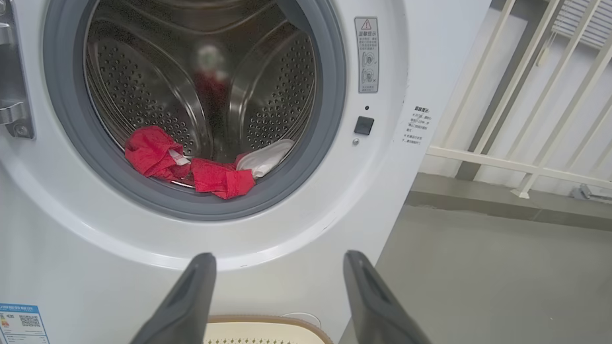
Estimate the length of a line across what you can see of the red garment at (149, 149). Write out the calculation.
Actual size: about 10.1 cm
Endpoints: (131, 135), (183, 176)
Size in the image = sqrt((183 - 131)^2 + (176 - 135)^2) = 66 px
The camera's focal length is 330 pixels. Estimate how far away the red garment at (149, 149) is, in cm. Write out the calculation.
Distance = focal length * actual size / size in the image = 330 * 10.1 / 66 = 50.5 cm
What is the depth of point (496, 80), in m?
1.325
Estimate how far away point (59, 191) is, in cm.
42.0
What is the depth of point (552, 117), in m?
1.366
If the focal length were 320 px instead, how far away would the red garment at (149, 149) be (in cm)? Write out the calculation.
Distance = focal length * actual size / size in the image = 320 * 10.1 / 66 = 49.0 cm
